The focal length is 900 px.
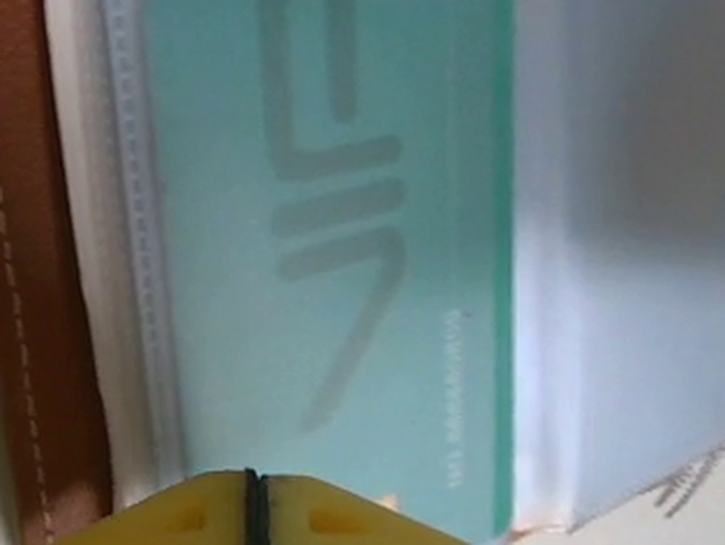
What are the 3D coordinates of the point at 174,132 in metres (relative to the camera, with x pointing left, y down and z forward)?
(0.020, -0.015, 0.093)

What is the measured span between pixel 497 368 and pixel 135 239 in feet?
0.208

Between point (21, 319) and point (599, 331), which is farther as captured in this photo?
point (599, 331)

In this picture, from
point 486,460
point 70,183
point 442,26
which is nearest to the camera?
point 70,183

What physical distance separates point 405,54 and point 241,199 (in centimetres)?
2.9

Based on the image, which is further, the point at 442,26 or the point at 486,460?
the point at 486,460

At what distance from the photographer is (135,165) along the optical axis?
9.1 centimetres

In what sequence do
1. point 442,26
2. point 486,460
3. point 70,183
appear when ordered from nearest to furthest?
point 70,183, point 442,26, point 486,460

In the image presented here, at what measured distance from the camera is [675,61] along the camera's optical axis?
0.149 m

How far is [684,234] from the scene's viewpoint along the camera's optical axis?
0.530 feet

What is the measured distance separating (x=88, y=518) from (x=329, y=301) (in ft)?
0.123

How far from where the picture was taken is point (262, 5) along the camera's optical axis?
9.5 centimetres

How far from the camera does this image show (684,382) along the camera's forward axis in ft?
0.567

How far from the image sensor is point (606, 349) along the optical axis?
0.154 meters

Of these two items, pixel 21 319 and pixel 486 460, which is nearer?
pixel 21 319

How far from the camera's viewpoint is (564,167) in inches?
5.40

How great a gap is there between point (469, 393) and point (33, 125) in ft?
0.242

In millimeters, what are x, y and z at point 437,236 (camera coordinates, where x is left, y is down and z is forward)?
(-10, -5, 121)

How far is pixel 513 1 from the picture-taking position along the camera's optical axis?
0.122 metres

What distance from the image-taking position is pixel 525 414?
144 mm

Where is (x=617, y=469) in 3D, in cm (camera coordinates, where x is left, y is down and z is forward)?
(-4.3, 3.4, 16.7)

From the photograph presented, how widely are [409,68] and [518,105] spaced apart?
22mm

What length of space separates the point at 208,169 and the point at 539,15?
0.056 metres
